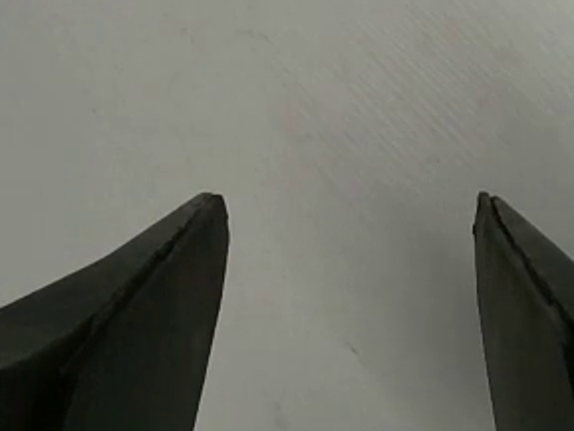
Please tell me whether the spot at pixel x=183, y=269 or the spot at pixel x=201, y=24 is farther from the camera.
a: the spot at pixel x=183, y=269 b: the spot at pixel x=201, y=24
b: the spot at pixel x=201, y=24
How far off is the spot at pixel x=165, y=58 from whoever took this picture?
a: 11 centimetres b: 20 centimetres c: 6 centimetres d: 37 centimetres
d: 37 centimetres
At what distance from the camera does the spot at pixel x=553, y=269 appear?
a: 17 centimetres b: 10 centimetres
b: 10 centimetres
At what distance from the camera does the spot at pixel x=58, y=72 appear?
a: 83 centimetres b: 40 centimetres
b: 40 centimetres
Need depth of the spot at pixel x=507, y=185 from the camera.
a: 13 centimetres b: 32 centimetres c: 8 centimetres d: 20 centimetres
b: 32 centimetres
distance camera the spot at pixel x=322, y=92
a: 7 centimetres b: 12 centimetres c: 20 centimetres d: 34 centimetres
d: 34 centimetres
